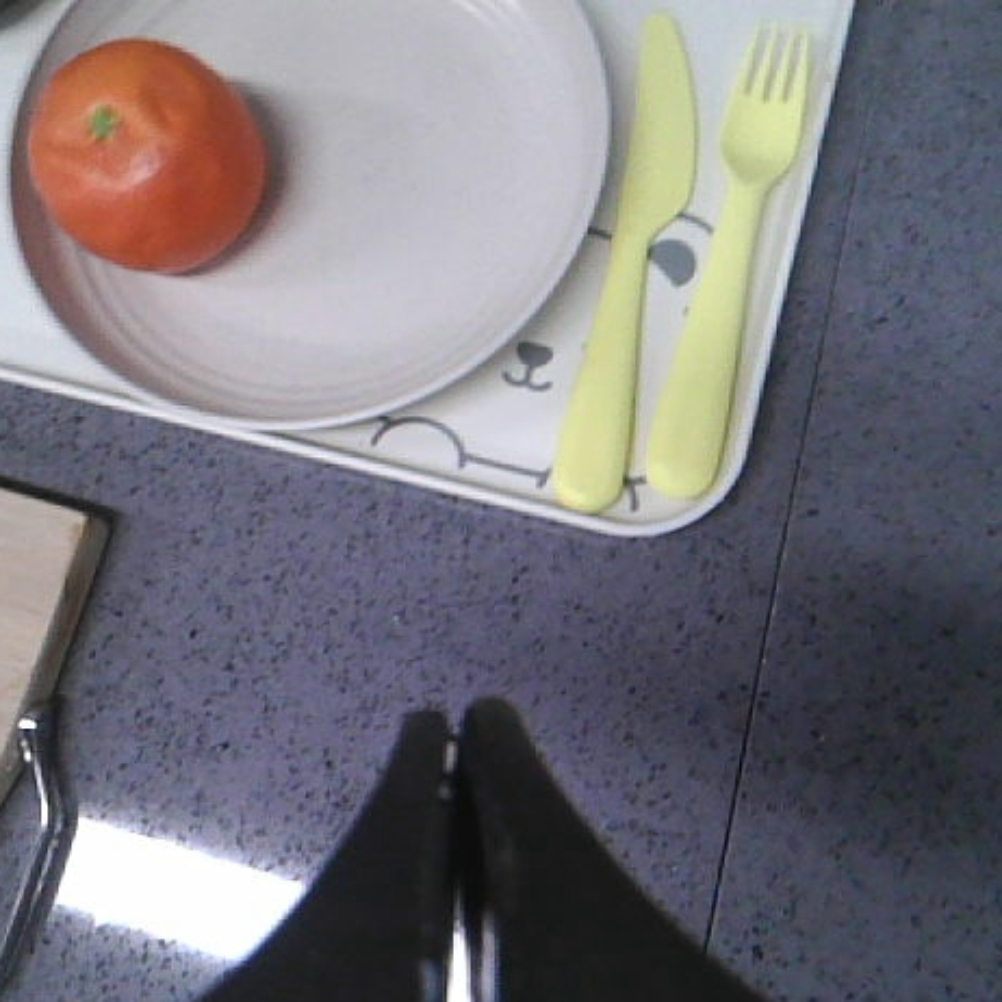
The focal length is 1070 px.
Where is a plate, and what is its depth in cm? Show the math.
Position in the image: (439, 129)
Opposite edges: (14, 214), (591, 214)
Apparent size = 591 - 14 = 577 px
True size ~ 18.7 cm
Distance from the camera = focal length * true size / apparent size = 1070 * 18.7 / 577 = 34.7 cm
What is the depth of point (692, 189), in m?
0.351
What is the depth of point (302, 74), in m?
0.383
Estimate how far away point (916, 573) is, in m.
0.319
